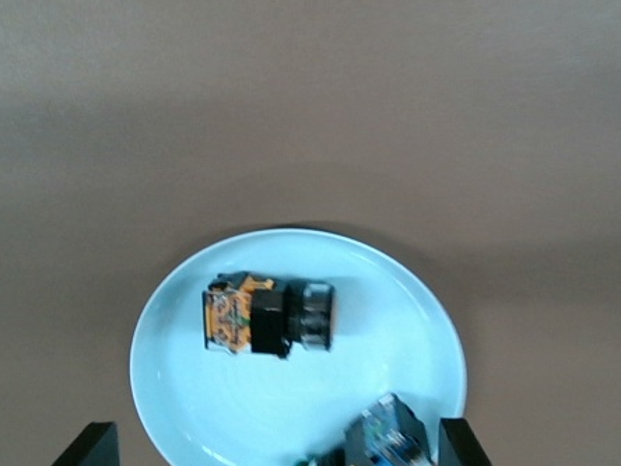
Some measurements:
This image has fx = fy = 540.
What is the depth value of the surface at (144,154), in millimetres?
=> 284
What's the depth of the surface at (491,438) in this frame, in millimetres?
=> 323
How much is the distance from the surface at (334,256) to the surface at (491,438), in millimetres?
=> 149
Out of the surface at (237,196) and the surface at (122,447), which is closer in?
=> surface at (237,196)
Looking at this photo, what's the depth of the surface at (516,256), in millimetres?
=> 287
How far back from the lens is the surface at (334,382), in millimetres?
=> 315
